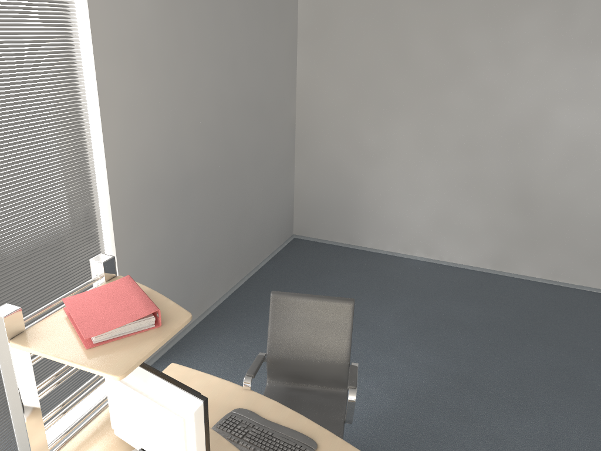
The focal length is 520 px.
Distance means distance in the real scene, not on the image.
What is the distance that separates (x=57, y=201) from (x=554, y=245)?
4.69 meters

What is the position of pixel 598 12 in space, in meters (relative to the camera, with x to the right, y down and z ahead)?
(2.64, -1.89, 4.60)

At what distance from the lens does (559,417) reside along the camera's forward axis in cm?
361

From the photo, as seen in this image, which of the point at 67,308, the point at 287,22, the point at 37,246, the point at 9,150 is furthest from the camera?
the point at 287,22

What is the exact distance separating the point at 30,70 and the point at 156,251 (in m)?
1.59

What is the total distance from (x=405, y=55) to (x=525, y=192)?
1.86 meters

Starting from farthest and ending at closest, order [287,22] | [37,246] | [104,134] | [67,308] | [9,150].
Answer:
[287,22] → [104,134] → [37,246] → [9,150] → [67,308]

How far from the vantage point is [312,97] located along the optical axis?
5858 millimetres

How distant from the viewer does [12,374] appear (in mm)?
1819

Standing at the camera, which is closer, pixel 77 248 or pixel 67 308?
pixel 67 308

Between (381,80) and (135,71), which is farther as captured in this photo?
(381,80)

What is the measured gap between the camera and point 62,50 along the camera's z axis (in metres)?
2.92

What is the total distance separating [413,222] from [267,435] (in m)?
3.93

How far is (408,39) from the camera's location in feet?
17.3

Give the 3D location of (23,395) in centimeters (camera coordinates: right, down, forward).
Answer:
(-99, 61, 186)

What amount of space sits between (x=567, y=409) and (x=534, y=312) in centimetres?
138

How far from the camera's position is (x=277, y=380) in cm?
308

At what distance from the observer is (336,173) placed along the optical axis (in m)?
6.05

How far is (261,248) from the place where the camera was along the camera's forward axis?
5.70 meters

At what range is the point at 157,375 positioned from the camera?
6.14ft

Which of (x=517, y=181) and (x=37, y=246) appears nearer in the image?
(x=37, y=246)

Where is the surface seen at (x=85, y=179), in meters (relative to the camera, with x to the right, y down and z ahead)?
(-1.33, -0.29, 3.23)

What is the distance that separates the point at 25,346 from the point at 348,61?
182 inches
